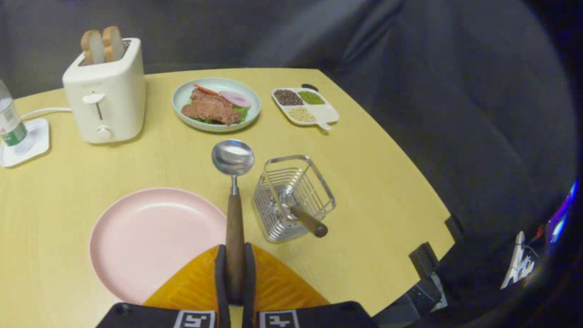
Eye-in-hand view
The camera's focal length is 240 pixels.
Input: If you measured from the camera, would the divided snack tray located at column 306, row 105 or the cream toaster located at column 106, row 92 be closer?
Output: The cream toaster.
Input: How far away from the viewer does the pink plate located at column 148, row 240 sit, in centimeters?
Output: 26.3 cm.
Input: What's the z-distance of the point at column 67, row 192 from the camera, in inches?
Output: 9.8 in.
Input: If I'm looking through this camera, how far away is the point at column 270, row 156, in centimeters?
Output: 46.5 cm.
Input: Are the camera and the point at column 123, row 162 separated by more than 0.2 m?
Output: Yes.
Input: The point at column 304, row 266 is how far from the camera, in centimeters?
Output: 32.6 cm.
